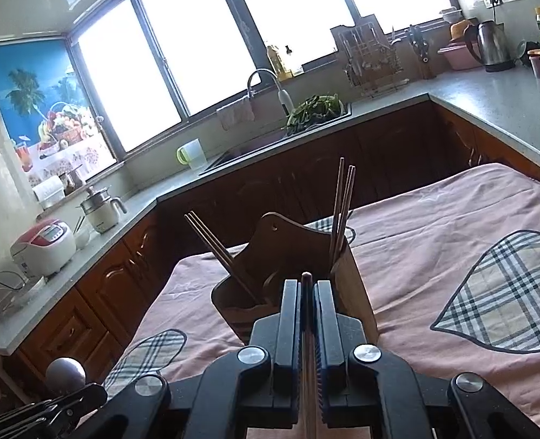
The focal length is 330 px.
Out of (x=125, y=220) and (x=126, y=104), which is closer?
(x=125, y=220)

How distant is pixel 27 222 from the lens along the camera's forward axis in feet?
4.732

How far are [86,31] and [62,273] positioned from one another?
2.000m

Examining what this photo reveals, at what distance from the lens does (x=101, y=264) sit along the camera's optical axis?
1261 millimetres

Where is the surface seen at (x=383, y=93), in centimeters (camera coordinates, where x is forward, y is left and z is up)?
(152.5, -56.6, 63.5)

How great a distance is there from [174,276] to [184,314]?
0.192m

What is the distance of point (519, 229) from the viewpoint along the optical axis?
0.368m

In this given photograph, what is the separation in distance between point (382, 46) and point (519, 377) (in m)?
1.650

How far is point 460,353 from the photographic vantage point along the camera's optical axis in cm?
28.4

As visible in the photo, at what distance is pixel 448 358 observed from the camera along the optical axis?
0.946 feet

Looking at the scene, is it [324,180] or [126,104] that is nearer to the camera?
[324,180]

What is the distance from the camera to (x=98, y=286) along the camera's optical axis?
3.970ft

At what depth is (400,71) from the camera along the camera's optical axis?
1.500 meters

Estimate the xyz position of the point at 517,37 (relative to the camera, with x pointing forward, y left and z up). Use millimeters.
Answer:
(992, -1066, 796)

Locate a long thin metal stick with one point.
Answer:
[308,373]

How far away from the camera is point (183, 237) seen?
176.9 cm

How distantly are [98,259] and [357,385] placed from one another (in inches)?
55.08

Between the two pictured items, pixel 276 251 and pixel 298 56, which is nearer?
pixel 276 251
